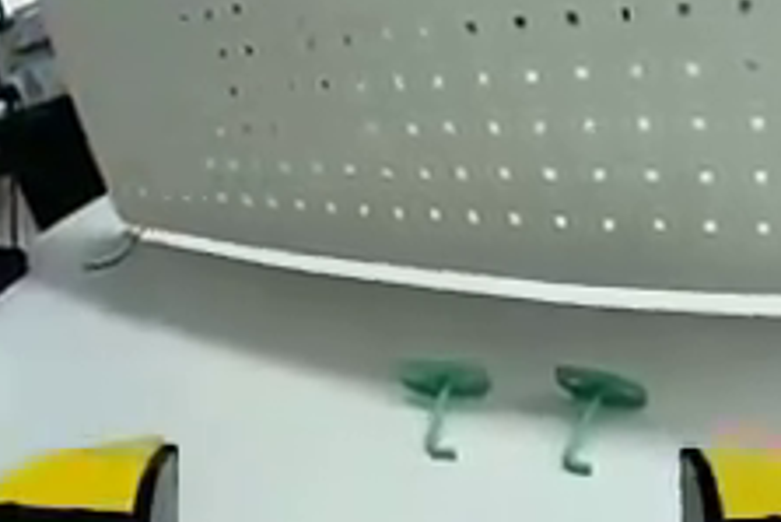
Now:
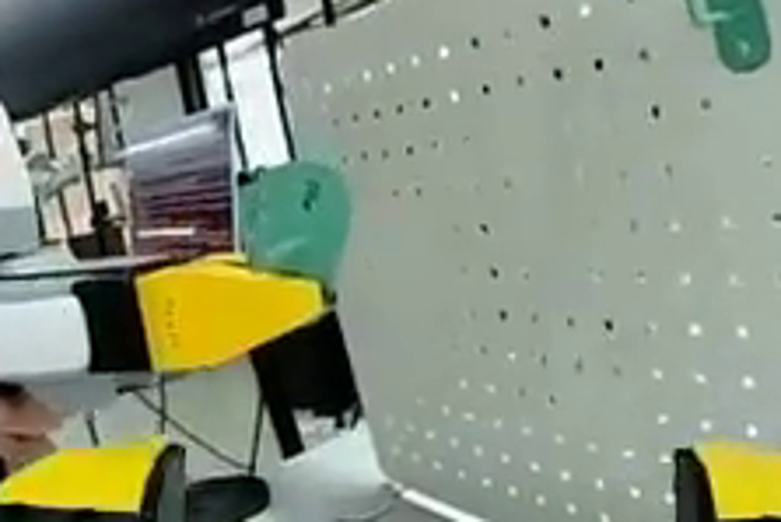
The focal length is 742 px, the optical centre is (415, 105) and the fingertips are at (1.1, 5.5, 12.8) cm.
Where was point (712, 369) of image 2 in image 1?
[405, 70]
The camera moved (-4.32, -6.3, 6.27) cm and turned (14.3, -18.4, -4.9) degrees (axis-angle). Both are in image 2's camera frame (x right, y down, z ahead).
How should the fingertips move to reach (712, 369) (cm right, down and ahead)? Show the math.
In image 1: (405, 70)
Lens distortion: too large to triangulate
Depth ≈ 31.0 cm
Right of the camera ≈ 13.8 cm
Down from the camera ≈ 12.3 cm
Offset = (right, down, depth) - fingertips = (13.8, 12.3, 31.0) - (1.1, 5.5, 12.8) = (12.7, 6.8, 18.2) cm
Would the fingertips close on that exact spot? no
